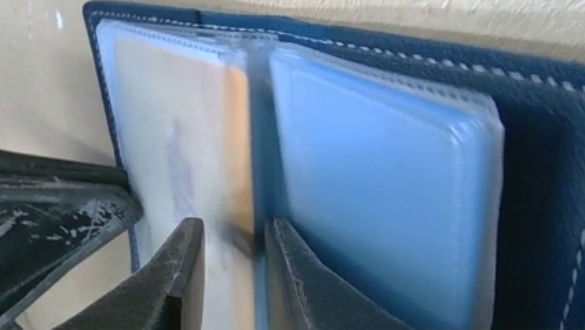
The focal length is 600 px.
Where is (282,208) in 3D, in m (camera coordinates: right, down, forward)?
(-0.003, 0.010, 0.139)

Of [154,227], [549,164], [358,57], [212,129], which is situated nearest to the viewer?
[549,164]

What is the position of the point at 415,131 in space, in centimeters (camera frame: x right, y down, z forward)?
(2.0, -0.6, 10.1)

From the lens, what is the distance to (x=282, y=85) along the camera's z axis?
12.6 cm

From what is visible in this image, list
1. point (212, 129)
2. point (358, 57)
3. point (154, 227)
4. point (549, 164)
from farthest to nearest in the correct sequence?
point (154, 227), point (212, 129), point (358, 57), point (549, 164)

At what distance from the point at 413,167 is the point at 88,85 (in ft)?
0.491

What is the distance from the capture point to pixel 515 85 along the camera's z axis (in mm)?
98

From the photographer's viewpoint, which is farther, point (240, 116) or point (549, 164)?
point (240, 116)

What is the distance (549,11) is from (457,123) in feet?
0.070

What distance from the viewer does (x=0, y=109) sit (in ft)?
0.973

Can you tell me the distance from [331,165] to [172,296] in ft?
0.144

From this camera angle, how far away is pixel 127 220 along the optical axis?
18.2 centimetres

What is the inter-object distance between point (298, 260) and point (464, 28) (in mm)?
50

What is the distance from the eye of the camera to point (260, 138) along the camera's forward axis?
0.136 m

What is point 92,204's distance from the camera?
0.570ft

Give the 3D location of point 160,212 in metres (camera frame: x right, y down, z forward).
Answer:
(-0.039, 0.014, 0.175)

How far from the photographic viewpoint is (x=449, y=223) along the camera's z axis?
0.100 metres

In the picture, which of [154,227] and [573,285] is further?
[154,227]

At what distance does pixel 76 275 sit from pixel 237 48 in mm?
201

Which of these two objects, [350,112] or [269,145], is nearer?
[350,112]

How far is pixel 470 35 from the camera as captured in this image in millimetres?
104

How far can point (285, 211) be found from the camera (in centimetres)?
13.9

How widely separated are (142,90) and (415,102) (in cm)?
8.7
